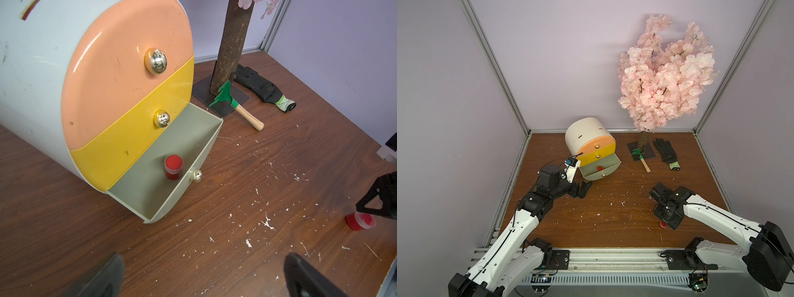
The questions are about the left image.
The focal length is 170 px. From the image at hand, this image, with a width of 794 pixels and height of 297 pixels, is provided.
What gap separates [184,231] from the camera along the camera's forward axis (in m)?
0.29

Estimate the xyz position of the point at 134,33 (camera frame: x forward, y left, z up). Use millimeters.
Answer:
(149, 54, 90)

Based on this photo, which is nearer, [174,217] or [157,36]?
[157,36]

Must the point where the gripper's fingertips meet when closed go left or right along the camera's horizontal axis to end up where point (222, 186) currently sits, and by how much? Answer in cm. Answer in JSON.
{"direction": "right", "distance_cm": 5.0}

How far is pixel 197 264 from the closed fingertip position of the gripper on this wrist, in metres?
0.21

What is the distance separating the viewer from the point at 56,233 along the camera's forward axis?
10.09 inches

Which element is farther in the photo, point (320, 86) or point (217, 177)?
point (320, 86)

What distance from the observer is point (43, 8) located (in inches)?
5.19

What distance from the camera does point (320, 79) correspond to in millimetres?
667

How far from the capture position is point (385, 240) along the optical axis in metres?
0.35

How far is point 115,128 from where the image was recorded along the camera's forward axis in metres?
0.17

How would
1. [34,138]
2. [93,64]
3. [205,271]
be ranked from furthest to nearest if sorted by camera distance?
[205,271] > [34,138] > [93,64]

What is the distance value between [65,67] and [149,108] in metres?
0.09

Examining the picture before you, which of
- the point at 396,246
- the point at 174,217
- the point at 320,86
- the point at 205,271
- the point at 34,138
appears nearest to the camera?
the point at 34,138

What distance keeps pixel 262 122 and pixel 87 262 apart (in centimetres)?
49.2

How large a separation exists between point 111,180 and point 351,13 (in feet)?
2.67

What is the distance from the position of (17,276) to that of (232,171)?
0.38m

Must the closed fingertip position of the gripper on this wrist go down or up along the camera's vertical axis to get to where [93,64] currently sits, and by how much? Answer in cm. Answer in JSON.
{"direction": "up", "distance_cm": 11.6}

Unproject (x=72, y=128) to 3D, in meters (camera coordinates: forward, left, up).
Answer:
(0.136, 0.101, 0.014)

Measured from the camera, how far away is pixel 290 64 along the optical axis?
2.425 ft

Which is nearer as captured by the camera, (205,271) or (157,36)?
(157,36)

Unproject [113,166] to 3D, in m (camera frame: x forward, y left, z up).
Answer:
(0.196, 0.099, -0.021)

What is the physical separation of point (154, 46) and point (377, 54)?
0.72 m

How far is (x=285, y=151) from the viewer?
0.45 m

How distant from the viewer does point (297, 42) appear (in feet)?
2.28

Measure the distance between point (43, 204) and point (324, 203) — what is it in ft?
1.84

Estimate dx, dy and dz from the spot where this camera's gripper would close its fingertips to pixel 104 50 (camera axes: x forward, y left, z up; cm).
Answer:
(4.3, 7.3, 12.7)
